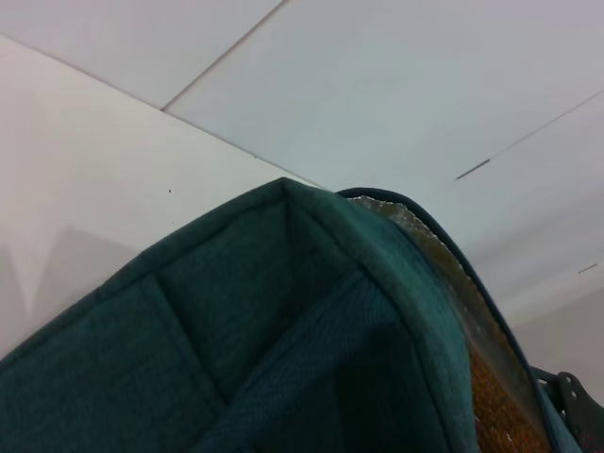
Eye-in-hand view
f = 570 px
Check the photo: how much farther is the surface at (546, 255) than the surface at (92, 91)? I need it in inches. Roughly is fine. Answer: About 28 inches.
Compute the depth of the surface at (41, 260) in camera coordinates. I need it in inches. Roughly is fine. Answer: About 11 inches.
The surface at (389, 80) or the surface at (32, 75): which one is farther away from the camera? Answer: The surface at (389, 80).
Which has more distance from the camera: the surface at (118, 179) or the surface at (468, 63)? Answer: The surface at (468, 63).
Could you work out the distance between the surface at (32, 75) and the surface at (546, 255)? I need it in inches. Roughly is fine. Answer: About 39 inches.
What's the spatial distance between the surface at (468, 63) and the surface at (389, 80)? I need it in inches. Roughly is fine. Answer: About 3 inches.
